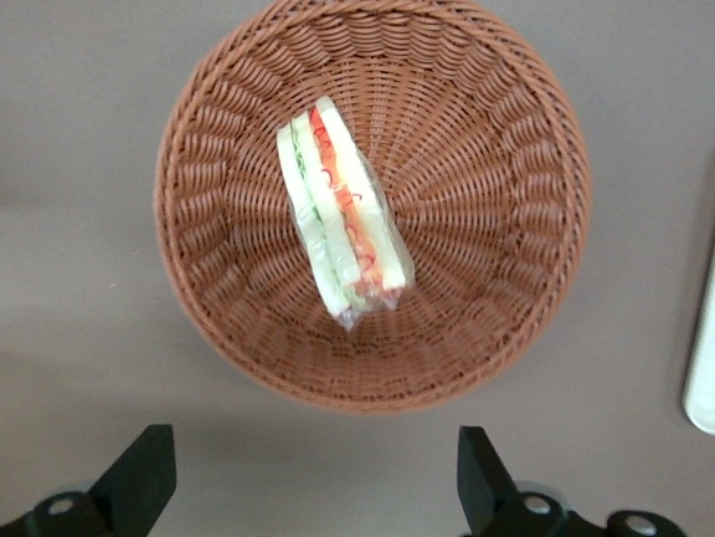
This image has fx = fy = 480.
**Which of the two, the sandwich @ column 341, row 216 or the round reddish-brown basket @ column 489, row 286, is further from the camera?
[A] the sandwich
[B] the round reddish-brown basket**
[B] the round reddish-brown basket

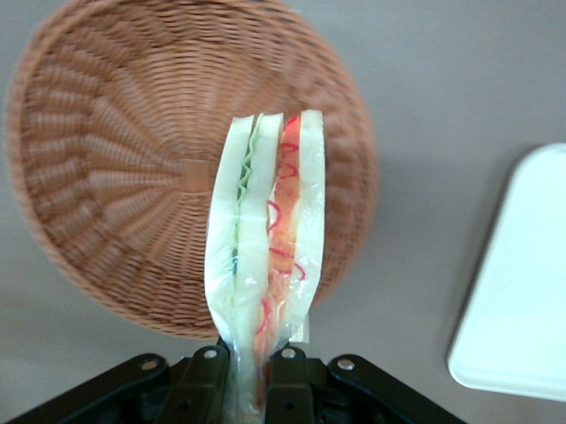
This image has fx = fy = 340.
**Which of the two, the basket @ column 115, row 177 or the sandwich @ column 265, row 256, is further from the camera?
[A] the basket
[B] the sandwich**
[A] the basket

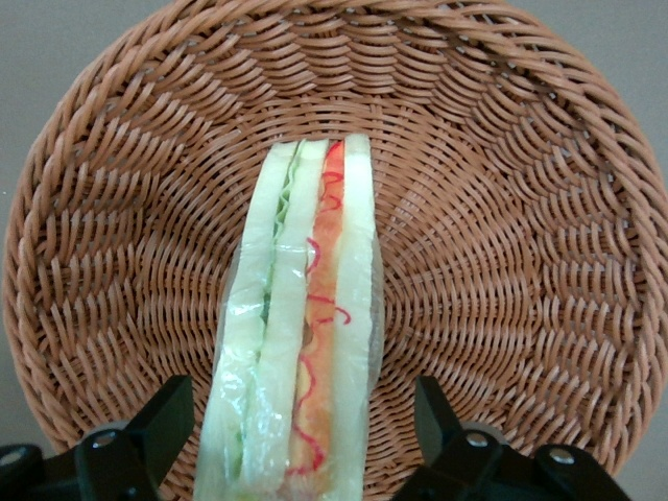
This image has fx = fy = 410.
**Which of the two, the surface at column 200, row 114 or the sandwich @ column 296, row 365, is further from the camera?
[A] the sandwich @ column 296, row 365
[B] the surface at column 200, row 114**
[B] the surface at column 200, row 114

